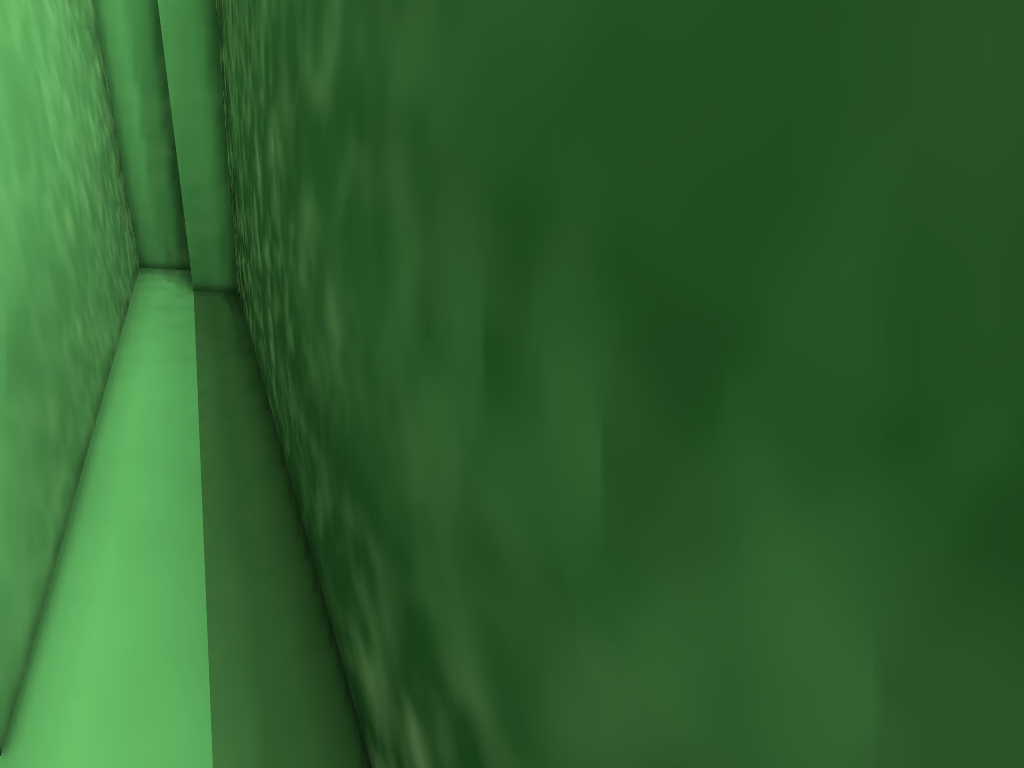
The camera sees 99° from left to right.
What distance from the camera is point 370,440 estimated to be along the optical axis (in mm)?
257

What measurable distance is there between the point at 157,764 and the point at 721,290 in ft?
1.570

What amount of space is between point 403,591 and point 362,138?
236 millimetres

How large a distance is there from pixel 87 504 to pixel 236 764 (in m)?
0.362

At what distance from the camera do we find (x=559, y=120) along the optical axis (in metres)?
0.102

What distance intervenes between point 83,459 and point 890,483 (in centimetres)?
77.7

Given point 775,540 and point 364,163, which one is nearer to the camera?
point 775,540

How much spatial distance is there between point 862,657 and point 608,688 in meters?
0.063

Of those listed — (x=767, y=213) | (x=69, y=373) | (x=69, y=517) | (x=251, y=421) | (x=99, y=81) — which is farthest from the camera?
(x=99, y=81)

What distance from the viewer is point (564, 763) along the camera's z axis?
0.124m

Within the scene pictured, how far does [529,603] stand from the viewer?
132mm

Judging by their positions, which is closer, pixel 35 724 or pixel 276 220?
pixel 35 724

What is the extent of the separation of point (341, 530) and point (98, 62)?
49.77 inches

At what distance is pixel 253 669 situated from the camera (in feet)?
1.250

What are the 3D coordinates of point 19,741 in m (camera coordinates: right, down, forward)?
(-0.354, 0.257, 0.312)

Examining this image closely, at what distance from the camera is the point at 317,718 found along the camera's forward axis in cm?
35.8

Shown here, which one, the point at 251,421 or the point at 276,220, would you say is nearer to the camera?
the point at 276,220

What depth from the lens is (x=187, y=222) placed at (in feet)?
3.511

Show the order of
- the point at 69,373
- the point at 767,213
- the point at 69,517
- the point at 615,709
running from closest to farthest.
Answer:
the point at 767,213 → the point at 615,709 → the point at 69,517 → the point at 69,373

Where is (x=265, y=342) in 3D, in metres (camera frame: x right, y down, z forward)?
(-0.404, -0.068, 0.711)

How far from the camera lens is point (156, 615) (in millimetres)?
405

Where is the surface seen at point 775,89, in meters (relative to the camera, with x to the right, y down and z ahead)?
(0.039, -0.044, 0.064)

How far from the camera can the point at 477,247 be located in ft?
0.452
